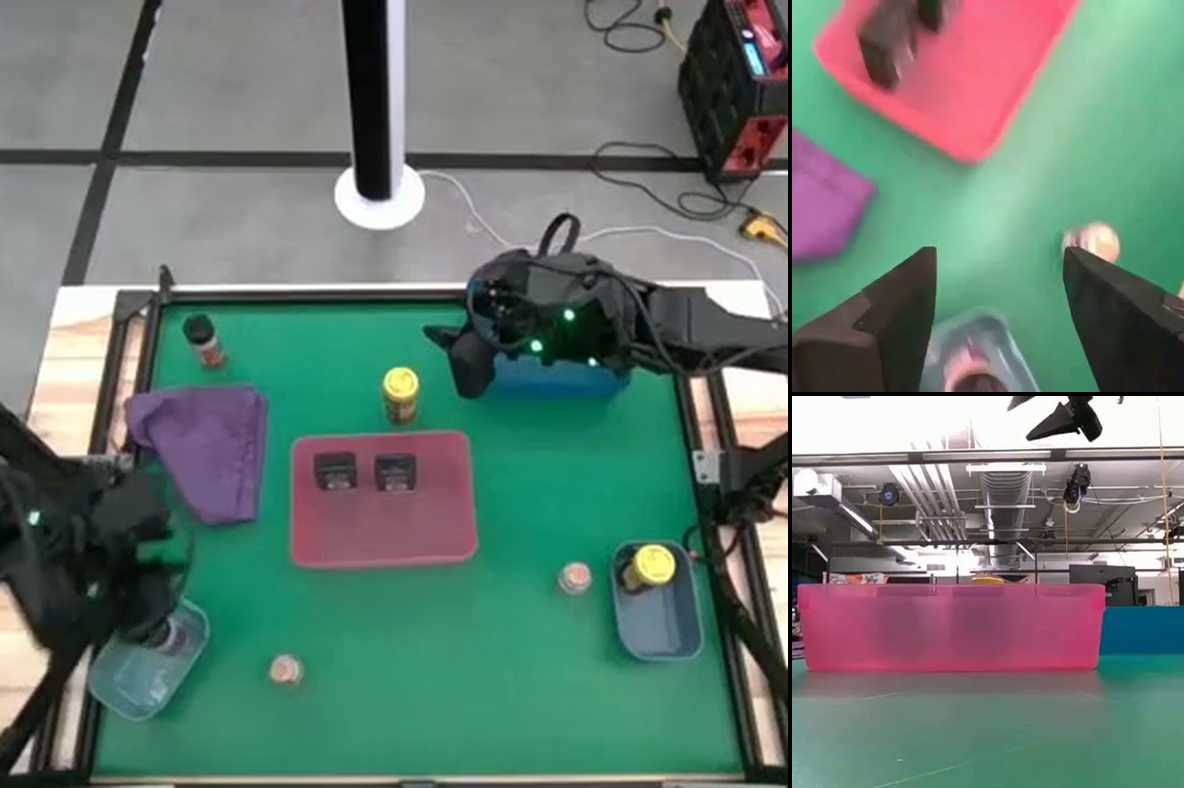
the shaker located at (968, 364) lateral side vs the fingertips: Left.
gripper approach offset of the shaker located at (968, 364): 0.115m.
